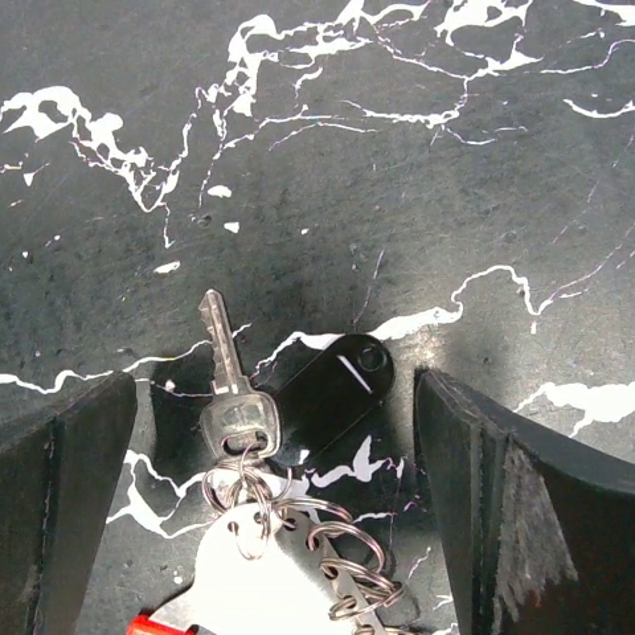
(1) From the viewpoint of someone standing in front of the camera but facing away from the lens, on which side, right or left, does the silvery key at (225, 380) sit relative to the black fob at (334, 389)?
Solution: left
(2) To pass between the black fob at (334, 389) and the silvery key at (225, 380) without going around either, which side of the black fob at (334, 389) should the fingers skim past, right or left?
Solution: left
